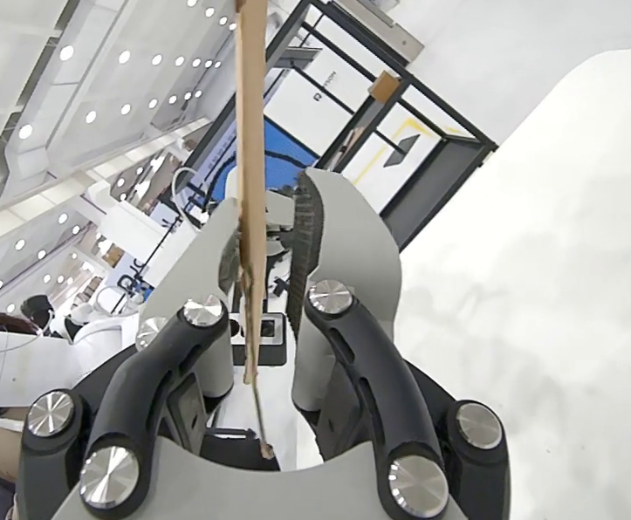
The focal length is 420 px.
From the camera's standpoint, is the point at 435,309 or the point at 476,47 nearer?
the point at 435,309

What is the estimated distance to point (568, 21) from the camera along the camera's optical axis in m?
1.858

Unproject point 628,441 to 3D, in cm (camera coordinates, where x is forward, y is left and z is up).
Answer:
(25.7, -17.5, -10.3)

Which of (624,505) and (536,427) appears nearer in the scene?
(624,505)

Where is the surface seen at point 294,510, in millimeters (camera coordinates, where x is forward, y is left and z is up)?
(64, 4, -36)

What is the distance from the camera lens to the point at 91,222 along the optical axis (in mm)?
5093

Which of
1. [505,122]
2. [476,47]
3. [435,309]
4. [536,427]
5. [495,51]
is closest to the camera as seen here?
[536,427]

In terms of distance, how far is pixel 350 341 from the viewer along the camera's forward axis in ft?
0.274

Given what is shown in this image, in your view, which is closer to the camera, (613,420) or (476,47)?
(613,420)

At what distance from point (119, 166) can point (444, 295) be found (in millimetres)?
5298

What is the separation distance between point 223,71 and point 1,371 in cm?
566.3

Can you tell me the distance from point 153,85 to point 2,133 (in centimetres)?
189.0

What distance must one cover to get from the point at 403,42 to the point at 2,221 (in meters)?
4.666

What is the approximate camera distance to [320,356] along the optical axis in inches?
3.63

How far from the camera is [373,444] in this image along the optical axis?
71 millimetres

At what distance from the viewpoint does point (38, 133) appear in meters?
4.302

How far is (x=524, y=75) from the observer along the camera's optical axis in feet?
6.397

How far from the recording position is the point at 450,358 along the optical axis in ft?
1.394

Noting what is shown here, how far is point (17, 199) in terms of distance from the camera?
4542 mm

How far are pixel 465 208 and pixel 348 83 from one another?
329.0 centimetres

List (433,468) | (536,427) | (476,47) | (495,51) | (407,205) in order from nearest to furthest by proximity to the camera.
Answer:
(433,468) < (536,427) < (407,205) < (495,51) < (476,47)

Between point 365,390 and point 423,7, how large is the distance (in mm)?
5351

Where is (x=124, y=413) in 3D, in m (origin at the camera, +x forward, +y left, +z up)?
(0.070, 0.032, -0.025)
